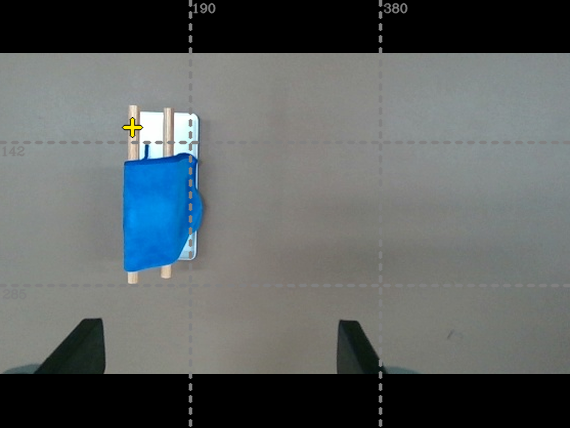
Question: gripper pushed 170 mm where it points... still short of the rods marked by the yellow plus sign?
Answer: Yes.

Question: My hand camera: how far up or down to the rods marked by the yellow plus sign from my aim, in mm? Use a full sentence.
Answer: Seen from the wrist camera, the rods marked by the yellow plus sign sits off the gripper axis vertically, at 118 mm up.

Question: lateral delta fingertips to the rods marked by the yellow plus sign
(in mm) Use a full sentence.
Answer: The left-right offset of the rods marked by the yellow plus sign with respect to the end effector is 142 mm to the left.

